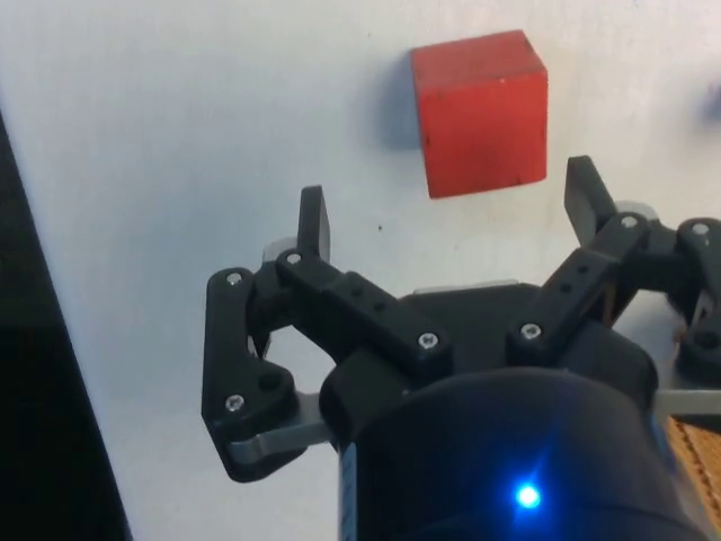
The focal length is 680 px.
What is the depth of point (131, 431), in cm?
45.9
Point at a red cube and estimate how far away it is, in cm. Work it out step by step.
Pixel: (479, 112)
Edges: (474, 38), (496, 190)
Apparent size = sqrt((496 - 474)^2 + (190 - 38)^2) = 154 px
Physical size: about 6.6 cm
Distance from the camera = focal length * physical size / apparent size = 680 * 6.6 / 154 = 29.1 cm
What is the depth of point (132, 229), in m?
0.36
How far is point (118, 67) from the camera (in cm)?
31.0
